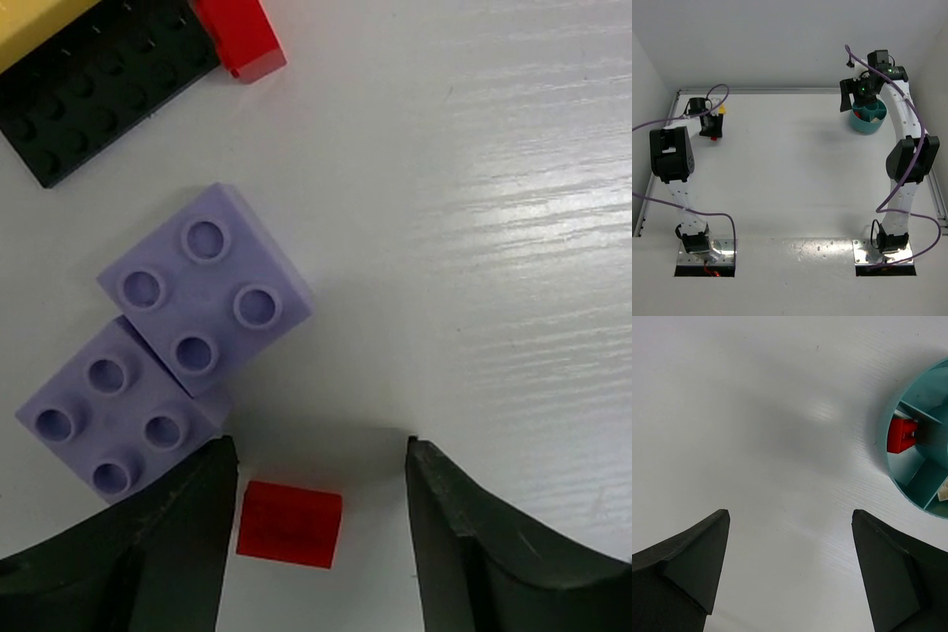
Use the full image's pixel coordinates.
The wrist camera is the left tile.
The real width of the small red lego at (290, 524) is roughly 24 millimetres.
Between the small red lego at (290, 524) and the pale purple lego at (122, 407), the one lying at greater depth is the small red lego.
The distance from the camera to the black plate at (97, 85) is 127 millimetres.
